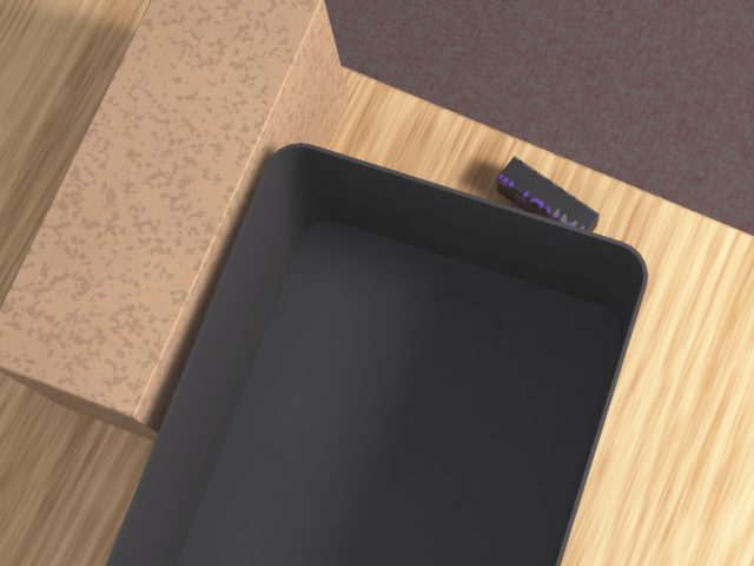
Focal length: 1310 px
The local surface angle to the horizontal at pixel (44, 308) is 0°.
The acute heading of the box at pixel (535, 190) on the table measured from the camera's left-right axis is 37°.
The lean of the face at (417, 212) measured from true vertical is 0°.
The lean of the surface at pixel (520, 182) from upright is 90°.
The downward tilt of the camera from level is 74°.
